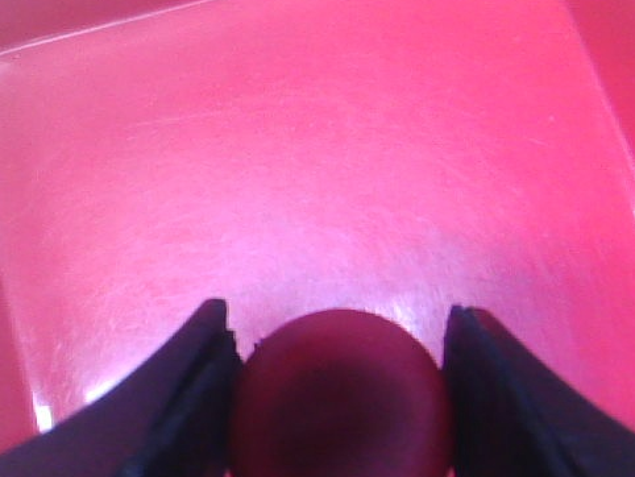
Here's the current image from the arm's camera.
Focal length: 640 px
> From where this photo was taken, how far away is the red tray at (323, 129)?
22.5 cm.
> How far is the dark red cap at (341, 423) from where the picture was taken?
12.1 cm.
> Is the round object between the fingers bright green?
No, the round object between the fingers is dark red.
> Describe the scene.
A dark, rounded red object sits between two black gripper fingers at the bottom of the view. Behind it is a shiny pinkish-red surface with raised edges, like the inside of a tray or box, with bright reflections on it.
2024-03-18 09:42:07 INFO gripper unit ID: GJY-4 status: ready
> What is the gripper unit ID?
The gripper unit ID is GJY-4.
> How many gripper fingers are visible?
Two fingers
